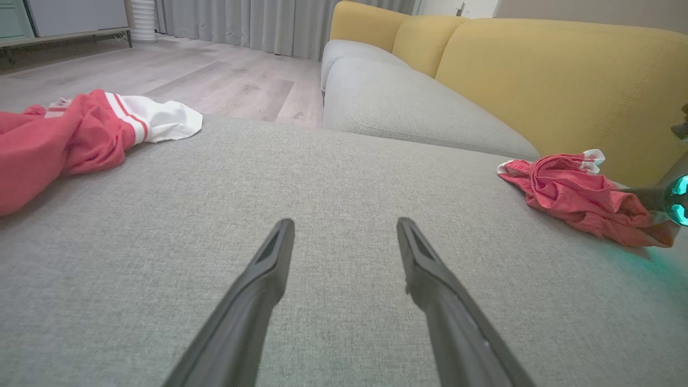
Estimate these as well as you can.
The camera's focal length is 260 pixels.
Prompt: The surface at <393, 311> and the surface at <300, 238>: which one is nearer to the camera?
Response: the surface at <393, 311>

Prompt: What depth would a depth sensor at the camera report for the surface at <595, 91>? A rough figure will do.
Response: approx. 62 cm

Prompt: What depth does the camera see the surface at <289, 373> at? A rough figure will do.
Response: approx. 14 cm

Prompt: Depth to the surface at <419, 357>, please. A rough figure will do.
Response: approx. 15 cm

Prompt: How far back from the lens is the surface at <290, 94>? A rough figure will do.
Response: approx. 190 cm

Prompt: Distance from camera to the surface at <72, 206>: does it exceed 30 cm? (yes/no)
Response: no

